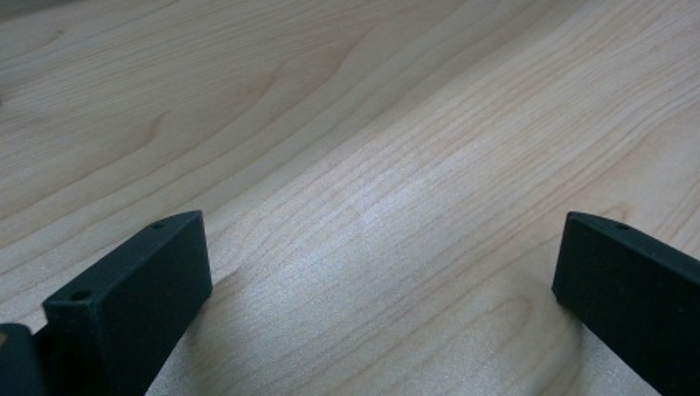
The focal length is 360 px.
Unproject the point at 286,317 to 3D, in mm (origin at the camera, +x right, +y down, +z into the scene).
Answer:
(-21, 42, 123)

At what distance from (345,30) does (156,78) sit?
0.340ft

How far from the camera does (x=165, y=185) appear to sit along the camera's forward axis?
0.490ft

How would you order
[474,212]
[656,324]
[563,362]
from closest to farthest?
[656,324] → [563,362] → [474,212]

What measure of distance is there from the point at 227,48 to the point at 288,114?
0.197 feet

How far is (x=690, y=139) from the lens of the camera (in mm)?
164

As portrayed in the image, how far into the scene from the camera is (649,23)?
204 mm

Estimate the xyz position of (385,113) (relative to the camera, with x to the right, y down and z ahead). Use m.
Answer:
(0.018, -0.040, 0.169)

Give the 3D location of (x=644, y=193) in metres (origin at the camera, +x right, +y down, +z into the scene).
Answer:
(0.125, -0.001, 0.149)

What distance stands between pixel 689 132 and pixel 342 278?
0.175m

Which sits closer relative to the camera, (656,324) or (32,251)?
(656,324)

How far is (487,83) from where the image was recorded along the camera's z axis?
0.180 meters

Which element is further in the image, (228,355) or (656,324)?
(228,355)

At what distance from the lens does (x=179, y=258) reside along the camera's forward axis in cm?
8.0

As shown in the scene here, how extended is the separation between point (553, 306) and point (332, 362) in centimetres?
8.0

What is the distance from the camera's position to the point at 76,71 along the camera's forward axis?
183 millimetres

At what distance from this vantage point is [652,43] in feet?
0.642

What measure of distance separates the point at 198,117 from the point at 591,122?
0.186 m

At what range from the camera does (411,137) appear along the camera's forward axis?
0.162 metres

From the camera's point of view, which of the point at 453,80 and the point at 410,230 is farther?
the point at 453,80

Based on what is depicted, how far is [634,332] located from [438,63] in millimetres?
149

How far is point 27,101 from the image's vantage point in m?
0.172

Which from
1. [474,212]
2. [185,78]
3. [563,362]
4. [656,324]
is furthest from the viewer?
[185,78]
